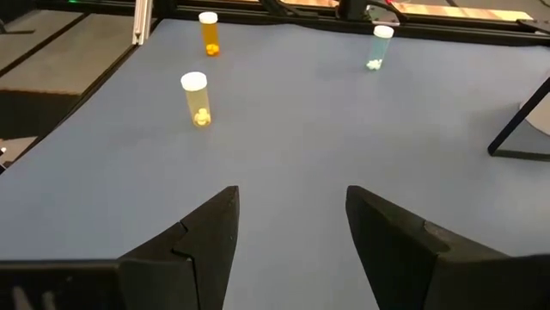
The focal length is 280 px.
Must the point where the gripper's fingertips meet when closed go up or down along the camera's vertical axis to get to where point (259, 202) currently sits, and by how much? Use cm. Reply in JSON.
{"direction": "down", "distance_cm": 2.9}

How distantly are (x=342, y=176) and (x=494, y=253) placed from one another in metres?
0.233

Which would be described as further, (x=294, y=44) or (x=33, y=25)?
(x=33, y=25)

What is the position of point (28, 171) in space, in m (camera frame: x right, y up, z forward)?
(-0.252, -0.019, 0.285)

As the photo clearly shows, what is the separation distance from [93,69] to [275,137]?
69.73 inches

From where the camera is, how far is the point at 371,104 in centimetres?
37.6

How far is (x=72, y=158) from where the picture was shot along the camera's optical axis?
0.298 metres

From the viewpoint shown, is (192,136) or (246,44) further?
(246,44)

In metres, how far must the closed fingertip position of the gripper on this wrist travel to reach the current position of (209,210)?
0.041

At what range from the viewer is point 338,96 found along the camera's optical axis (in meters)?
0.386

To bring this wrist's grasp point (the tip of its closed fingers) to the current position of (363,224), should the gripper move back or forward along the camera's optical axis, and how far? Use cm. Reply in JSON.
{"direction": "back", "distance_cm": 1.7}

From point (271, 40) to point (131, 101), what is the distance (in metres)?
0.261

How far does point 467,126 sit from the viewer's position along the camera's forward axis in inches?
13.85

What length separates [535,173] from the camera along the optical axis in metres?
0.301

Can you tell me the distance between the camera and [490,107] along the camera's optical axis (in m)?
0.380

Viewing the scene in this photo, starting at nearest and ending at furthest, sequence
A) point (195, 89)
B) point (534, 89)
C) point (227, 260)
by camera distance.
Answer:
point (227, 260) < point (195, 89) < point (534, 89)

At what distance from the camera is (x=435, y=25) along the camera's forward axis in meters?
0.522

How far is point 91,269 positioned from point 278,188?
24.8 centimetres

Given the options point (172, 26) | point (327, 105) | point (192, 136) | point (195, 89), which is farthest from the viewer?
point (172, 26)

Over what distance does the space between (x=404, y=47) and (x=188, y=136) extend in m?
0.407

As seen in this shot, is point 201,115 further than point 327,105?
No

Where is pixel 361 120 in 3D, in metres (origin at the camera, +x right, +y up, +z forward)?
(0.112, 0.041, 0.353)

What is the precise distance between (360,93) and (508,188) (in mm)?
202

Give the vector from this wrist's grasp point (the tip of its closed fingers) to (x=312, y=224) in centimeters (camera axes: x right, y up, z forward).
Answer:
(2.5, -4.6, 14.4)

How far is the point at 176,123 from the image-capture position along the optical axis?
13.39 inches

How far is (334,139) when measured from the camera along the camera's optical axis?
0.328 metres

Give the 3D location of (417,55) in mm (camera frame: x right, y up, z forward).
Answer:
(247, 167, 475)
